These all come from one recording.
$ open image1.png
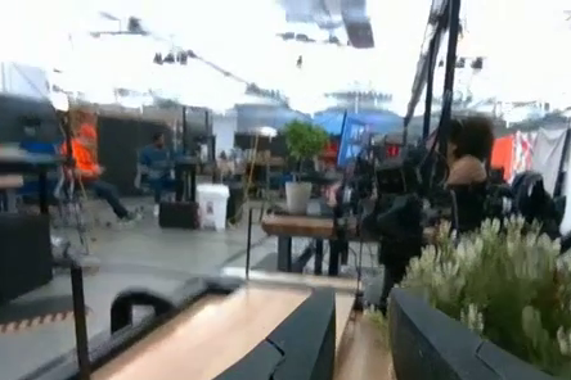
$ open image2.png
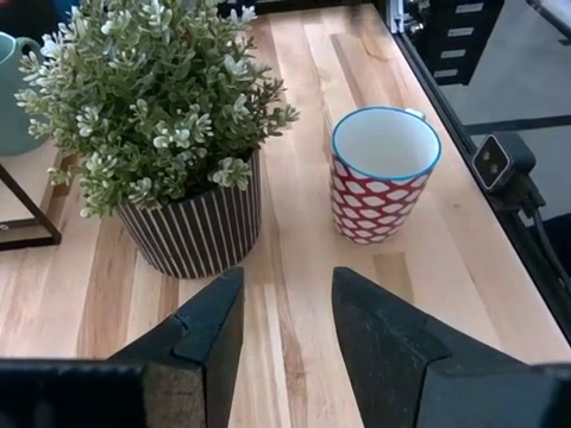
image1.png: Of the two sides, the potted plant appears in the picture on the right.
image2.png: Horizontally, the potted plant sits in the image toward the left.
